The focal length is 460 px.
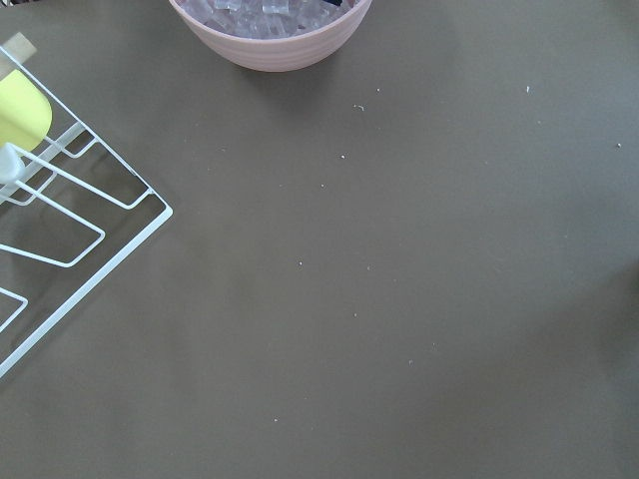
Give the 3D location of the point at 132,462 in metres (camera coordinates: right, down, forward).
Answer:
(-0.152, 0.179, 0.375)

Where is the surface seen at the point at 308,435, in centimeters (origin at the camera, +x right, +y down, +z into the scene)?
(-1.0, 15.8, 37.8)

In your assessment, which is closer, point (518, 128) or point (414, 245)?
point (414, 245)

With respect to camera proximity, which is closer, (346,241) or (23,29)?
(346,241)

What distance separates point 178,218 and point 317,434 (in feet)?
0.743

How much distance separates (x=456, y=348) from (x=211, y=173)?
27.3 cm

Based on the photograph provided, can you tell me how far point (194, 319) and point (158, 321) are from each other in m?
0.031

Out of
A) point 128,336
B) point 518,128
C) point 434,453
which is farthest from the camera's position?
point 518,128

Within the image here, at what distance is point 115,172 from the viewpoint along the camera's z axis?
17.39 inches

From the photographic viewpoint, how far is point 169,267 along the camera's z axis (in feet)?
1.369

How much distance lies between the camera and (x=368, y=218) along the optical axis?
1.397ft

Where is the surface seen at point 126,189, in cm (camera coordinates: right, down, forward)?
(-18.2, -5.0, 43.7)

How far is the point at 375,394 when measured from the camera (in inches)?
15.17

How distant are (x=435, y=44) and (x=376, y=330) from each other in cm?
29.5

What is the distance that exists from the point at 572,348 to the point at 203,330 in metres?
0.315

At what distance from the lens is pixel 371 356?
1.290ft

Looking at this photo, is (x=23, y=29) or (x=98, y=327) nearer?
(x=98, y=327)

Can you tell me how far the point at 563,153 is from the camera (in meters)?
0.438

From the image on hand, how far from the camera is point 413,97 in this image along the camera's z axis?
18.00 inches

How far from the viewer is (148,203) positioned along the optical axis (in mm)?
433

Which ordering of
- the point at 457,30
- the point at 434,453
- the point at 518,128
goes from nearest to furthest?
the point at 434,453, the point at 518,128, the point at 457,30

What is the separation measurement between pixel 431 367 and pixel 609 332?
0.509 feet

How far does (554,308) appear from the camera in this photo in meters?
0.401
